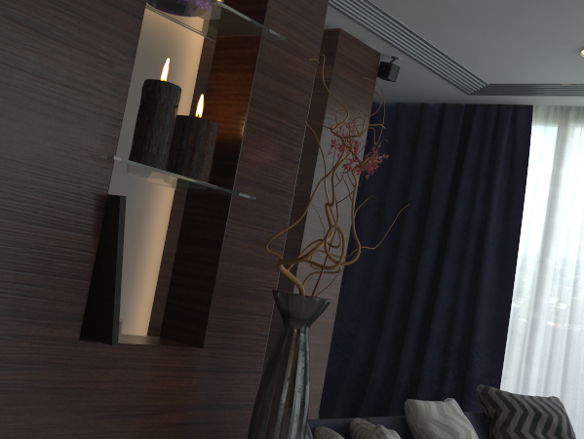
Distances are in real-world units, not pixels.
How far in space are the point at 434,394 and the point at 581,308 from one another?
1.15m

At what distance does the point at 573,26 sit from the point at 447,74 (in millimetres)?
1322

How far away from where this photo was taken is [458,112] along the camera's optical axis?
20.1 feet

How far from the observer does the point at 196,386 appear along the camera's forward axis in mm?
1485

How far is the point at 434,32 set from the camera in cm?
460

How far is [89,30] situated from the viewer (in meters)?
1.22

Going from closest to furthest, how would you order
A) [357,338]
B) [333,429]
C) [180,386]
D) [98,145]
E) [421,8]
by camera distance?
1. [98,145]
2. [180,386]
3. [333,429]
4. [421,8]
5. [357,338]

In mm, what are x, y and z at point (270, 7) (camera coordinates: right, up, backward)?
(-39, 381, -1537)

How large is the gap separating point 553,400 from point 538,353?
33.1 inches

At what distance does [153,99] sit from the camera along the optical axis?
4.60 ft

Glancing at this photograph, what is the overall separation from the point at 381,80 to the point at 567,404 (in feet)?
7.91

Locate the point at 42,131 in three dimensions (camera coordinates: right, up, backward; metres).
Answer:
(-0.34, 0.12, -1.18)

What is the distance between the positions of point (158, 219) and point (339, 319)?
170 cm

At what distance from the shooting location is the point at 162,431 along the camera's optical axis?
1.43 m

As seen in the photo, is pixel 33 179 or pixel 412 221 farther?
pixel 412 221

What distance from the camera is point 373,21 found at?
4.60m

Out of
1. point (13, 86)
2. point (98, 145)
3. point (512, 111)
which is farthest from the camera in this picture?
point (512, 111)

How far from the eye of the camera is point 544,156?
579 centimetres

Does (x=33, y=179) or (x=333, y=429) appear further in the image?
(x=333, y=429)

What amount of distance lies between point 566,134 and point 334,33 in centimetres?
186

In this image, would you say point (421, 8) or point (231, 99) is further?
point (421, 8)

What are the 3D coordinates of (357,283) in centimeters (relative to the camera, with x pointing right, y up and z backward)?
(48, -47, -639)

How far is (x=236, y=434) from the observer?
1.58 m
